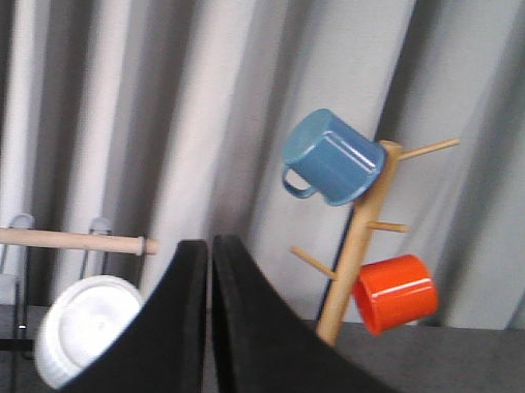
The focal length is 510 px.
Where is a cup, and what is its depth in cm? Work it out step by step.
Location: (325, 151)
Opposite edges: (288, 138), (366, 189)
Size in the image = sqrt((366 - 288)**2 + (189 - 138)**2) = 93 px
Real size ~ 9.2 cm
Depth = focal length * real size / size in the image = 510 * 9.2 / 93 = 50.5 cm
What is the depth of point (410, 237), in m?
0.65
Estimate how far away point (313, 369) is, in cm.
6.6
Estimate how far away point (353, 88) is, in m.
0.59
